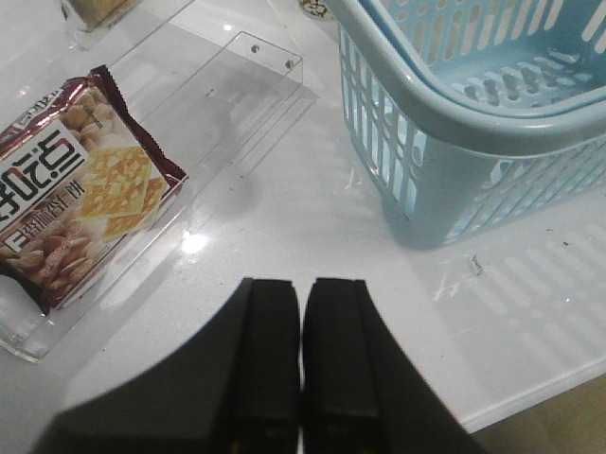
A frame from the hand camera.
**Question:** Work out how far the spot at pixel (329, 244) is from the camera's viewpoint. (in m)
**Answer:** 0.387 m

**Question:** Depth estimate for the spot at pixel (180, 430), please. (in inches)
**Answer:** 2.4 in

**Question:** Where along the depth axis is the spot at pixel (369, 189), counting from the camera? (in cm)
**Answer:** 41.5 cm

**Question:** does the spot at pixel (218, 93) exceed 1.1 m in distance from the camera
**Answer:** nope

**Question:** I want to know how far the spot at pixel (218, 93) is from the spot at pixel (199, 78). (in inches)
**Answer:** 1.2 in

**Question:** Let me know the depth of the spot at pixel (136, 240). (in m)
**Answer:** 0.386 m

